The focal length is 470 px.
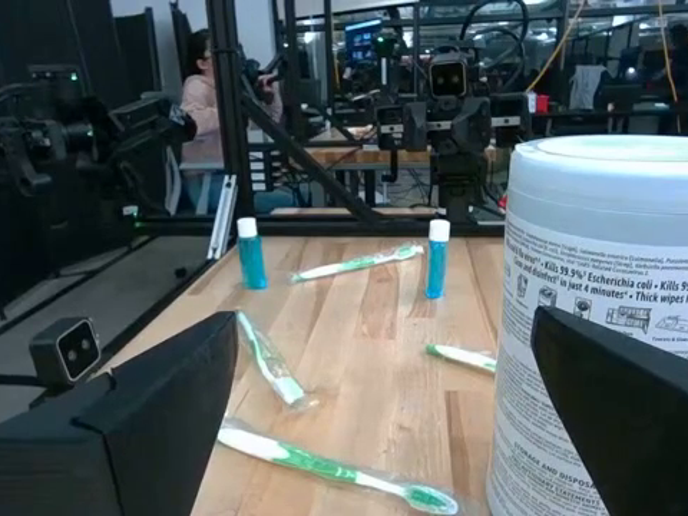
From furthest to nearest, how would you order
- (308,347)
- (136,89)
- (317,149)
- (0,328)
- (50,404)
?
(136,89)
(0,328)
(317,149)
(308,347)
(50,404)

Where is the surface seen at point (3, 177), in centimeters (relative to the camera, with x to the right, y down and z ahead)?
(-43.6, -10.4, 60.0)

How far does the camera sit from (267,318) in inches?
20.67

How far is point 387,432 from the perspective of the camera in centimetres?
34.7

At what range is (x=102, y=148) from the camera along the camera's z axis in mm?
663

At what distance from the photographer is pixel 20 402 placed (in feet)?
6.104

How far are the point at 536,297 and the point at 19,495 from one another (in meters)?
0.161

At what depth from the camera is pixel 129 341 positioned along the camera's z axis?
490 millimetres

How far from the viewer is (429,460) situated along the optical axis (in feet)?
1.041

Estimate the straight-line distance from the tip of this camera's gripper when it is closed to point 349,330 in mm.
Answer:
387

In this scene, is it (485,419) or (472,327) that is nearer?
(485,419)

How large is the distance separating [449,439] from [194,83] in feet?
6.646

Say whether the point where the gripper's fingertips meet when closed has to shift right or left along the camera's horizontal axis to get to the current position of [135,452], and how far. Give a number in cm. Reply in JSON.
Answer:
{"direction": "left", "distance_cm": 4.3}

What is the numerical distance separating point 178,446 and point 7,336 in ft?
9.229

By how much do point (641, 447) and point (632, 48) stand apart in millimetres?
4605

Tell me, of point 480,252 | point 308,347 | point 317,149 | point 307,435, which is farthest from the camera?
point 317,149

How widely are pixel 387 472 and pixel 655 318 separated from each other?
0.708 ft

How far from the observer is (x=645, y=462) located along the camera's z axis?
0.250ft

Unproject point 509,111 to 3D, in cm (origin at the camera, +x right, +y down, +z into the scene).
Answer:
(19.4, -17.2, 54.2)

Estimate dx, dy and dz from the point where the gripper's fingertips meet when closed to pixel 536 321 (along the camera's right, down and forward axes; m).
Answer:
(0.035, -0.003, 0.006)

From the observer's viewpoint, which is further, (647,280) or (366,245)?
(366,245)

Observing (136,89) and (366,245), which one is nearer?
(366,245)

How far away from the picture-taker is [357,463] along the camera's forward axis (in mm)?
319

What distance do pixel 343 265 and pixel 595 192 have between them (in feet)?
1.716

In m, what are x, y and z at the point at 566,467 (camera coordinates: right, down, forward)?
(0.090, 0.084, 0.184)

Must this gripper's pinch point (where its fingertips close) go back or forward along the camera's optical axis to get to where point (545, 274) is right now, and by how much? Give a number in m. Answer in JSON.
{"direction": "forward", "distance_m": 0.055}

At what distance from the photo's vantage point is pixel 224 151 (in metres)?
0.774
